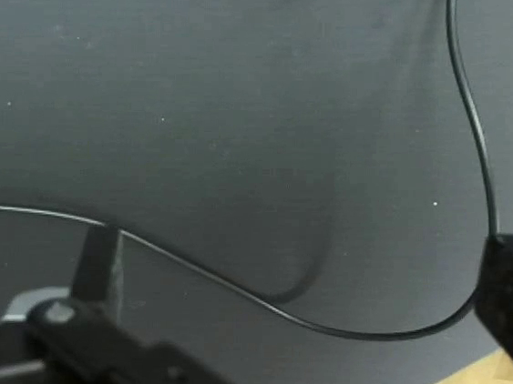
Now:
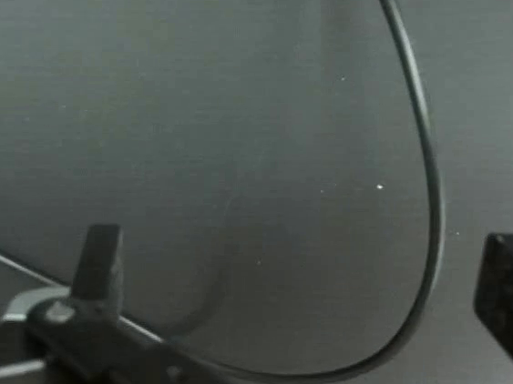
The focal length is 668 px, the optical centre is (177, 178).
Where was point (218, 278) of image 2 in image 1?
[319, 264]
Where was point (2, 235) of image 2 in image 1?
[161, 234]
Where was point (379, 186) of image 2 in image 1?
[442, 201]
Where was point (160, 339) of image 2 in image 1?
[273, 307]
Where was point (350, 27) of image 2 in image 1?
[432, 91]
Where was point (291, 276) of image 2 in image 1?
[372, 263]
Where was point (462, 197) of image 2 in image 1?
[500, 208]
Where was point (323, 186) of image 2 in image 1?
[402, 201]
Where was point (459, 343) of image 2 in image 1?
hidden
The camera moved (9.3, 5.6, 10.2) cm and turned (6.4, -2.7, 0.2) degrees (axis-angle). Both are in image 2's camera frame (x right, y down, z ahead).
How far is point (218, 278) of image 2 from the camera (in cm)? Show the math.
Same point in image 1: (319, 264)
Lens distortion: small
With the camera's turn undone = (319, 264) rotated by (-6.4, 2.7, -0.2) degrees = (356, 342)
Parallax in x = 356 - 218 = 138 px
Pixels from centre = 356 - 177 = 179 px
Depth = (focal length * move right - pixels from centre * move ahead) / parallax = (668 * 9.3 - 179 * 10.2) / 138 = (6212.4 - 1825.8) / 138 = 4386.6 / 138 = 31.8 cm
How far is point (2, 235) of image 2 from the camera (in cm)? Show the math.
Same point in image 1: (161, 234)
Lens distortion: small
With the camera's turn undone = (161, 234) rotated by (-6.4, 2.7, -0.2) degrees = (193, 310)
Parallax in x = 193 - 2 = 191 px
Pixels from centre = 193 - 177 = 16 px
Depth = (focal length * move right - pixels from centre * move ahead) / parallax = (668 * 9.3 - 16 * 10.2) / 191 = (6212.4 - 163.2) / 191 = 6049.2 / 191 = 31.7 cm
